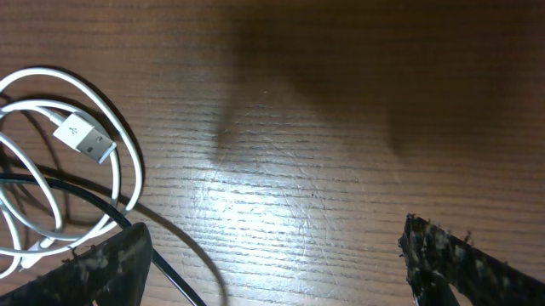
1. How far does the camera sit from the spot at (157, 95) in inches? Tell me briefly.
It's about 5.0 inches away.
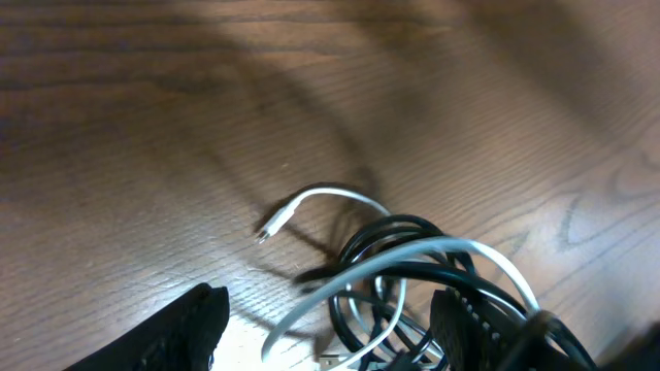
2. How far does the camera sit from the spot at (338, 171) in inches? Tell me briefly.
It's about 8.3 inches away.
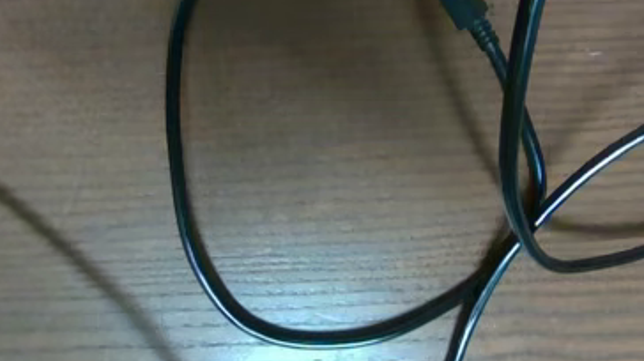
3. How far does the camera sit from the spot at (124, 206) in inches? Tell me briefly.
It's about 7.3 inches away.
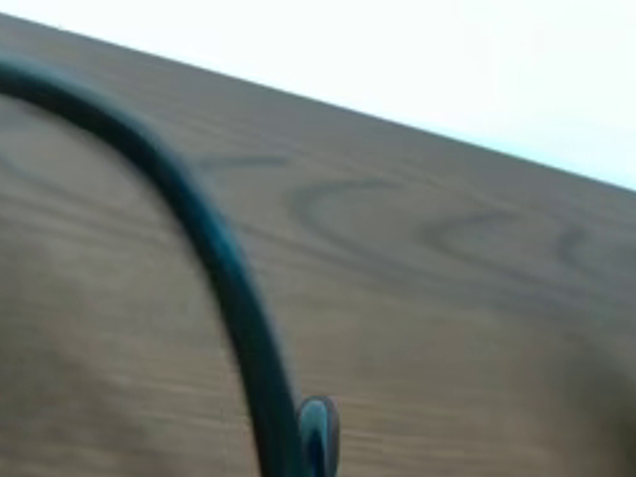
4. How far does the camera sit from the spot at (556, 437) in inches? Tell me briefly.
It's about 21.6 inches away.
